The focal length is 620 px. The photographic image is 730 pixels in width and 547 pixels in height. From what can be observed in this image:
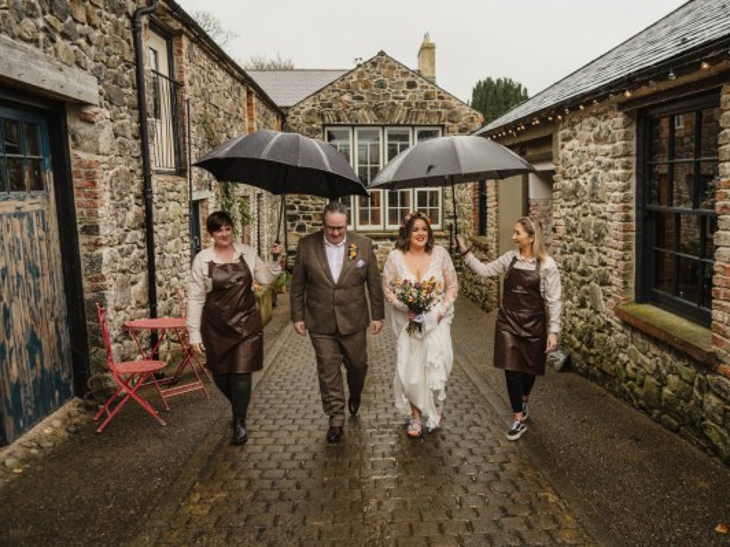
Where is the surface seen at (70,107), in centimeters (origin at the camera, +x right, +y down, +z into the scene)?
(-262, -148, 561)

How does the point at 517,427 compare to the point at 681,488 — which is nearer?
the point at 681,488

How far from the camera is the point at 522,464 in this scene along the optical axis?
4.58m

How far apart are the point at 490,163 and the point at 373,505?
2.69m

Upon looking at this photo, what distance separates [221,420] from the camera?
18.5 feet

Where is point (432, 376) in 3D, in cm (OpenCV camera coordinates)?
(55, 84, 507)

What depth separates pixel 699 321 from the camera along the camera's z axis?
17.0 ft

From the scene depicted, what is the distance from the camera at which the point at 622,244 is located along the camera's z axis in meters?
6.12

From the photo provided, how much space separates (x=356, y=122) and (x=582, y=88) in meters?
9.73

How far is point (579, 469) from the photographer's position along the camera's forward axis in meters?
4.49

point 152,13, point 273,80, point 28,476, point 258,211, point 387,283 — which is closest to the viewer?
point 28,476

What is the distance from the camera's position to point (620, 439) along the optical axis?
5073mm

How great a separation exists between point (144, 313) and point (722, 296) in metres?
5.54

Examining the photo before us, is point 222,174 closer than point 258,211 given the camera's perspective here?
Yes

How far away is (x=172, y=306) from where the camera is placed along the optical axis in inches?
304

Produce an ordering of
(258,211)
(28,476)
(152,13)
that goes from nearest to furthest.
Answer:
(28,476) → (152,13) → (258,211)

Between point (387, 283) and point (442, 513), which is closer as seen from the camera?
point (442, 513)

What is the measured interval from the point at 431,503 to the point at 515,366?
1.55m

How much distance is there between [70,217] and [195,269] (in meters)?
1.61

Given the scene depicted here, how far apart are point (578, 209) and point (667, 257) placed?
1463mm

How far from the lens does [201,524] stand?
12.3ft

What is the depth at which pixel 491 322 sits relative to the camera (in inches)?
418

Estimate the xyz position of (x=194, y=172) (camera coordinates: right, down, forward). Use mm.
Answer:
(-2395, -1425, 8794)
